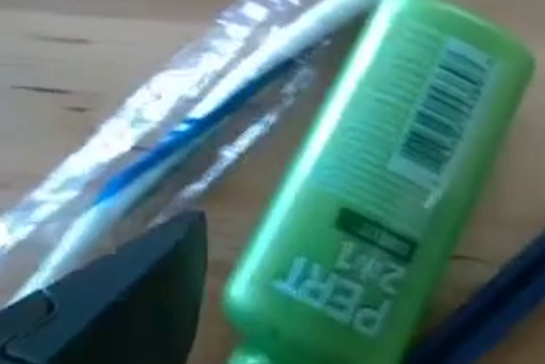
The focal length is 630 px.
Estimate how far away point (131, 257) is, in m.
0.082
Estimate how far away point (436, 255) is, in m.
0.125
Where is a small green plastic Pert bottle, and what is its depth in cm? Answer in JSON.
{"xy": [337, 274], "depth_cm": 12.0}
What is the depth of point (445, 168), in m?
0.128
